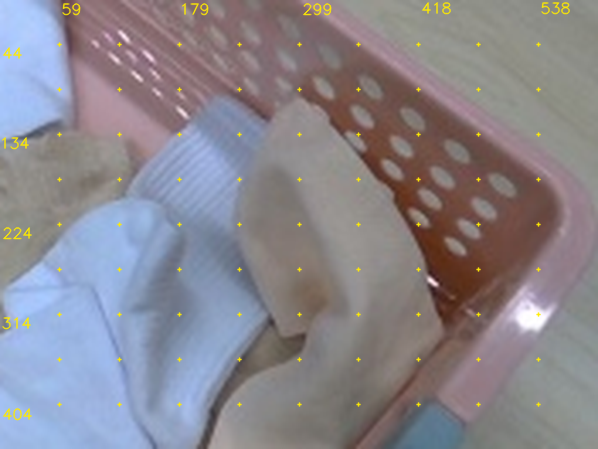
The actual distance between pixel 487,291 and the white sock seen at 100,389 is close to 5 inches.
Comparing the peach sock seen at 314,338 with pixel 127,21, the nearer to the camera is the peach sock seen at 314,338.
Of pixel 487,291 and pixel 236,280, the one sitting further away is pixel 236,280.
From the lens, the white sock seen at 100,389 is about 9 inches away.
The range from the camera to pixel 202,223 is 10 inches.
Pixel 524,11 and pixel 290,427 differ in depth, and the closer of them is pixel 290,427.
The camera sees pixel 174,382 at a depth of 9 inches.
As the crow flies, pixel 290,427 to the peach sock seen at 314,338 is 1 inch.
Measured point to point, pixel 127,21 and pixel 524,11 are 6 inches apart.
